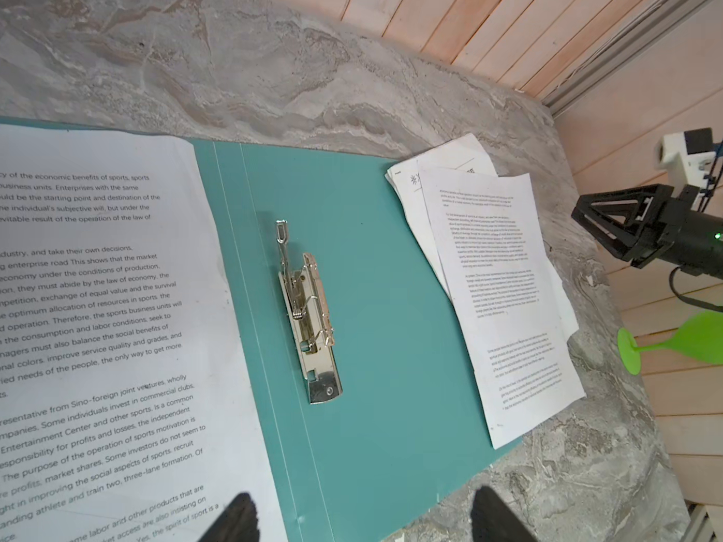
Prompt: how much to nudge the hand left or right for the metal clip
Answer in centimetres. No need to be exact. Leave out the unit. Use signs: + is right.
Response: -4

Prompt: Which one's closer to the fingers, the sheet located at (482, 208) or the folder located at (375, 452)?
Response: folder

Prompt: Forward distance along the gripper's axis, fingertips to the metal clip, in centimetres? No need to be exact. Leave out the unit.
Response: 19

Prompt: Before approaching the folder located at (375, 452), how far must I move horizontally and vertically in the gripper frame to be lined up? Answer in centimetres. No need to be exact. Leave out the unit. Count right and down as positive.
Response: 1, 13

